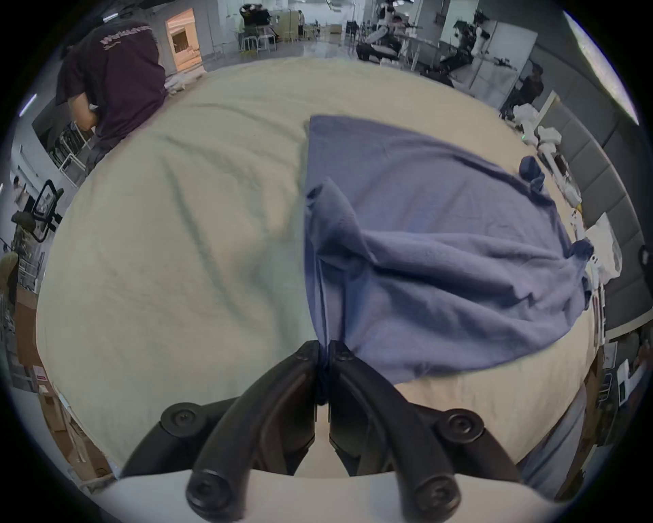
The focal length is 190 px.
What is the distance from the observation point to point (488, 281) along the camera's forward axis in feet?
0.49

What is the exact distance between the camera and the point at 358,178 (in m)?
0.19

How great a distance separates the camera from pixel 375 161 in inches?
7.82

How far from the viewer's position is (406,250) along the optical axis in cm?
15.2

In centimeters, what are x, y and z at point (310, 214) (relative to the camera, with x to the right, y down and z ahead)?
(-1.4, -4.1, 16.3)

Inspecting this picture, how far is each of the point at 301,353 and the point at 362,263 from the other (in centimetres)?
9.1

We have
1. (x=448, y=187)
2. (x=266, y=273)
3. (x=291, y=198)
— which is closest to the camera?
(x=266, y=273)

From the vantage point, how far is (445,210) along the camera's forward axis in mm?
186

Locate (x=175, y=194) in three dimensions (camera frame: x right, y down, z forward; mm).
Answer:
(-175, -77, 169)

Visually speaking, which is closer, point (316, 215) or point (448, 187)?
point (316, 215)

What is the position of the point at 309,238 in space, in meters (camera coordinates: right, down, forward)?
(-0.015, -0.019, 0.158)

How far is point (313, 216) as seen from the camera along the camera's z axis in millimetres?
159

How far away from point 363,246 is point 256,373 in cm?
12.6

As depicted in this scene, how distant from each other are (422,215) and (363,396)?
17.6 centimetres

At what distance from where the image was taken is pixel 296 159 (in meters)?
0.19

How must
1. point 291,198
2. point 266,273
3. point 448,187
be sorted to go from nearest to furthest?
point 266,273 → point 291,198 → point 448,187

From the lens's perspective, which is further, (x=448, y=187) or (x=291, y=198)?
(x=448, y=187)

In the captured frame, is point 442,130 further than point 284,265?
Yes

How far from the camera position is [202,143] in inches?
8.01

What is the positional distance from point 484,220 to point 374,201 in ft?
0.51

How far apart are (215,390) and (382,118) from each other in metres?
0.40

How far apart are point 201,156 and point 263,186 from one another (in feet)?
0.40

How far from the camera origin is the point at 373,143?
0.693 ft
